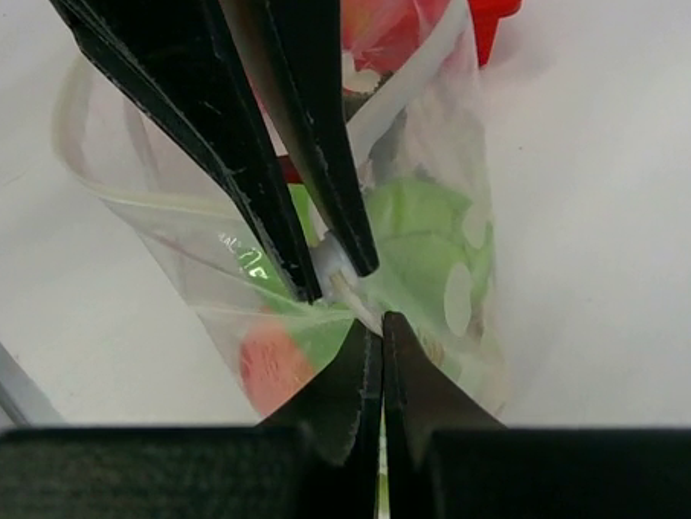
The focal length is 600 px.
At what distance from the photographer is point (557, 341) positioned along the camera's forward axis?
38.2cm

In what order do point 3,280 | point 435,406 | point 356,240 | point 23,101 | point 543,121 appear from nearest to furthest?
1. point 435,406
2. point 356,240
3. point 3,280
4. point 543,121
5. point 23,101

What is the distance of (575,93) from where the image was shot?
0.490 m

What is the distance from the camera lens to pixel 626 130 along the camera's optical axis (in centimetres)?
46.6

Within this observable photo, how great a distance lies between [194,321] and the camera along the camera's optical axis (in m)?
0.408

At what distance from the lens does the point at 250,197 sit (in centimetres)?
11.1

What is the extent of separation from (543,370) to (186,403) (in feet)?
0.739

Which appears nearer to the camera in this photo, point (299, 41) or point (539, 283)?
point (299, 41)

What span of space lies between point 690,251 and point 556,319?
0.384 ft

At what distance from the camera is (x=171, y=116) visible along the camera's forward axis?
10.6 cm

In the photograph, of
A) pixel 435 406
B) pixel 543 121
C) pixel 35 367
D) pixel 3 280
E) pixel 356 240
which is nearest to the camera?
pixel 435 406

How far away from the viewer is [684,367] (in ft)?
1.202

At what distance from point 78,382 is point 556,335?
1.015 ft

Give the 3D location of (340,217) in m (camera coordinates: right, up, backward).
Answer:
(-0.001, 0.009, -0.122)

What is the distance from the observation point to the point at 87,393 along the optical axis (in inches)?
15.32

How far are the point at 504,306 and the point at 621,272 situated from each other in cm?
8.9

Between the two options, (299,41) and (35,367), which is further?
(35,367)

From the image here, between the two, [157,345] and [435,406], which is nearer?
[435,406]

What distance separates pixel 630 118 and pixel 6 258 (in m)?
0.492

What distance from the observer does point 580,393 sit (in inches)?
14.32

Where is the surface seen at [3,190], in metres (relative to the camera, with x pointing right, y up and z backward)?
(-0.263, 0.054, -0.477)

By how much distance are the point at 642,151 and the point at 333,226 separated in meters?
0.413

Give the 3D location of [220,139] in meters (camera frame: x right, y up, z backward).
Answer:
(-0.021, 0.020, -0.102)
